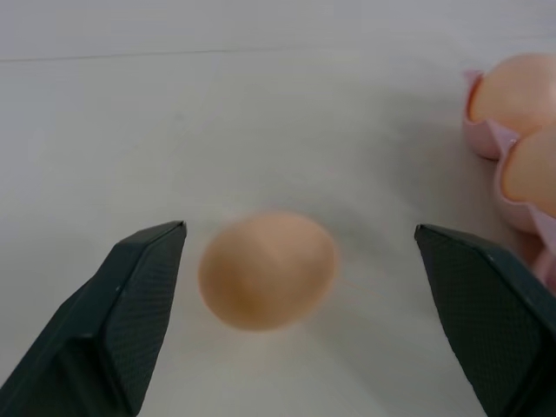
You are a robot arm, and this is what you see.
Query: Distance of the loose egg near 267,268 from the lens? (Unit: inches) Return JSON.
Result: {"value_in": 4}
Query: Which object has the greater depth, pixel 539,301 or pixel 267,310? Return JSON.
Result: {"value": "pixel 267,310"}
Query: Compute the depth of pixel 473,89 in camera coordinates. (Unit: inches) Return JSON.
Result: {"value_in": 7}
